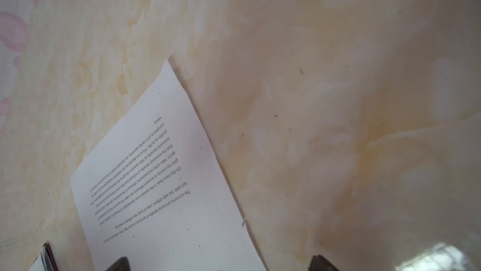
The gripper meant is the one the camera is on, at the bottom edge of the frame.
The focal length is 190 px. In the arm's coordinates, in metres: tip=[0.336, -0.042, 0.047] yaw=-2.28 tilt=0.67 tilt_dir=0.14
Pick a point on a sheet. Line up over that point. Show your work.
Sheet: at (159, 213)
Where the gripper would land: (246, 237)
Offset right in the picture ≈ -0.083 m
Offset up in the picture ≈ 0.003 m
Picture right, in the arm's axes = (cos(yaw), sin(yaw)) = (cos(-2.28), sin(-2.28)) = (-0.651, -0.759)
Picture up, in the arm's axes = (-sin(yaw), cos(yaw)) = (0.759, -0.651)
Move = offset right × picture right + offset up × picture up = -0.083 × (-0.651, -0.759) + 0.003 × (0.759, -0.651) = (0.056, 0.061) m
Goal = tip + move = (0.336, -0.042) + (0.056, 0.061) = (0.392, 0.019) m
Length of the move = √(0.056² + 0.061²) = 0.083 m
Lined up before the move (within 0.02 m)? 0.083 ≥ 0.02, so no
